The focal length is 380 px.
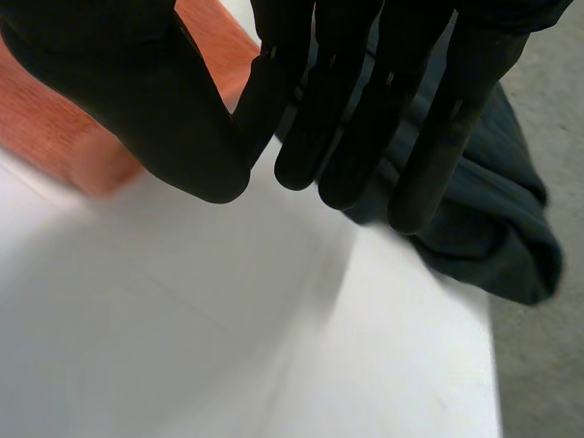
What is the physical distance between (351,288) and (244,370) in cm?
7.7

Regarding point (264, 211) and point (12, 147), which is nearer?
point (12, 147)

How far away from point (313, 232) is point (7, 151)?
137 millimetres

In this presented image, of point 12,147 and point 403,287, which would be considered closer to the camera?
point 12,147

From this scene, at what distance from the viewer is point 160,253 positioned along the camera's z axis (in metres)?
0.152

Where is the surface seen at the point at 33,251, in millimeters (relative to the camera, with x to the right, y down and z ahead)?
(-87, 11, 127)

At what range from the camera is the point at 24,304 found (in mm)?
120

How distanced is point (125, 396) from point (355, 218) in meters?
0.154

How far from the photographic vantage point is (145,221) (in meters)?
0.154

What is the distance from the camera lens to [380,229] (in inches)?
9.44

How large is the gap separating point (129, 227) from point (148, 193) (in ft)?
0.058

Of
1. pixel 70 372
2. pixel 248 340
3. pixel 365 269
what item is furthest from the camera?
pixel 365 269

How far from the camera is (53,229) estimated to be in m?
0.133

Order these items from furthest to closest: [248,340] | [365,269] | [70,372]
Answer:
[365,269] > [248,340] > [70,372]

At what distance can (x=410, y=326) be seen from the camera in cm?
21.8

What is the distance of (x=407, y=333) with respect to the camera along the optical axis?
0.706ft

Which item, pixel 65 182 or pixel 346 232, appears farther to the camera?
pixel 346 232

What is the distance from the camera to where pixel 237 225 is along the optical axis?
18.0 centimetres

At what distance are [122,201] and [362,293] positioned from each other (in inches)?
5.08

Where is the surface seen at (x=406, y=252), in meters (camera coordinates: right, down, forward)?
(0.074, 0.021, 0.245)

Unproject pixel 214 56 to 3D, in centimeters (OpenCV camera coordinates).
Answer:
(-4.7, -9.9, 23.1)

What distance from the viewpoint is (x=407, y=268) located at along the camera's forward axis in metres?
0.239
